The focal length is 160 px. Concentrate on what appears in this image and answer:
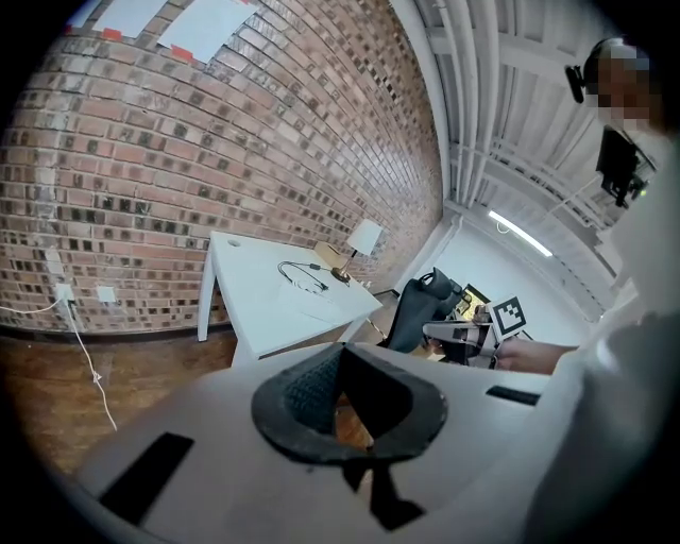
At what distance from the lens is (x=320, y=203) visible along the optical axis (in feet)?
3.112

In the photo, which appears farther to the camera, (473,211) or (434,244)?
(434,244)

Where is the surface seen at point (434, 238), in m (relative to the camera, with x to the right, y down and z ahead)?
(2.285, -0.683, 3.579)

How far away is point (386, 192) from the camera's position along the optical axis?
4.417 ft

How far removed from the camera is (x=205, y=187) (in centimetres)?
48.5

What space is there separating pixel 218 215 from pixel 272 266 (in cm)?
33.8

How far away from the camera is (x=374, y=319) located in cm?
254.2

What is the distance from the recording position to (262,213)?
0.736 meters

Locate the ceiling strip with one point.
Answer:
(517,232)

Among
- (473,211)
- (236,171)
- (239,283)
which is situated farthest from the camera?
(473,211)

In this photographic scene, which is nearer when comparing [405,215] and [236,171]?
[236,171]

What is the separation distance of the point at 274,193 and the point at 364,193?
0.715 metres

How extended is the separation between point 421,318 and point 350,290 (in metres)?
0.522

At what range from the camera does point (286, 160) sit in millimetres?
650

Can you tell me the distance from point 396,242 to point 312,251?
159.6 cm

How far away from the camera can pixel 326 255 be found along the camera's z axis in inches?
42.64

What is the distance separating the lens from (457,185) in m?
2.173

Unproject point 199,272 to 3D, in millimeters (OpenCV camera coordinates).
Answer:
(-713, 31, 654)
